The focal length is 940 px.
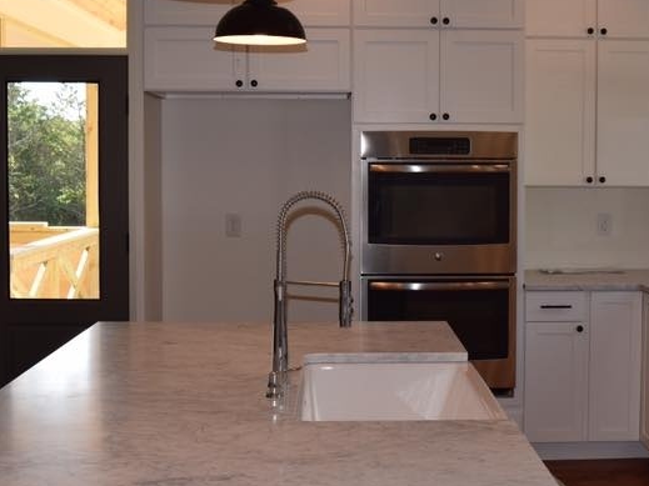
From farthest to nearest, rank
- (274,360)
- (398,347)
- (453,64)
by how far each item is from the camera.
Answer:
(453,64)
(398,347)
(274,360)

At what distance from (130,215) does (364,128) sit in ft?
3.86

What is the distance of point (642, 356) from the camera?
4.23 meters

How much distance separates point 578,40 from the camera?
170 inches

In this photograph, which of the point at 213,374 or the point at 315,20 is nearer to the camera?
the point at 213,374

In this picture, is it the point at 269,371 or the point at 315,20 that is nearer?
the point at 269,371

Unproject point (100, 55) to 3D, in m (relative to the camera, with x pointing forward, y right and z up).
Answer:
(4.66, -1.09, 0.92)

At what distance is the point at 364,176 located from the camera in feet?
13.6

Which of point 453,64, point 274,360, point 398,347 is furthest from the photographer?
point 453,64

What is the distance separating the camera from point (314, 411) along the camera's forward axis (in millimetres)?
2404

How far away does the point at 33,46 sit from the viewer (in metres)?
4.72

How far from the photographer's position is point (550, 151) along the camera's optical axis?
4379 millimetres

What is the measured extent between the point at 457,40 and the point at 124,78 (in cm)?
165

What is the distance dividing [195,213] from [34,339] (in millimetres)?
1017

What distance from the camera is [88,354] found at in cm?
259

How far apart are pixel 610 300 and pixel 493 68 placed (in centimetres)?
118

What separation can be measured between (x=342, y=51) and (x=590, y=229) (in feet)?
5.25

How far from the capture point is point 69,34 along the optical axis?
4.71 metres

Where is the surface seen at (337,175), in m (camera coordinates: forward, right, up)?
(4.79, 0.06, 0.34)

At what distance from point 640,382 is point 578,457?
0.47 metres

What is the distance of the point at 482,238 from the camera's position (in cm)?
416

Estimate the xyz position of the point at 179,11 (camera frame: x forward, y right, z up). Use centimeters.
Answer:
(421, -64, 103)

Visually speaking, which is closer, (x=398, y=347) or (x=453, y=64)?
(x=398, y=347)
